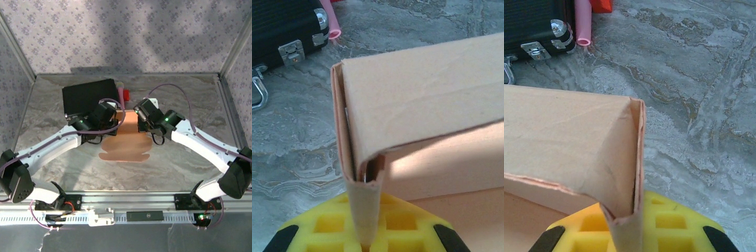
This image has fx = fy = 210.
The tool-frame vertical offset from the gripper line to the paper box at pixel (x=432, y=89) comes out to 0.05 meters up.
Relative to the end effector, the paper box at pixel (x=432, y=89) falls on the right.
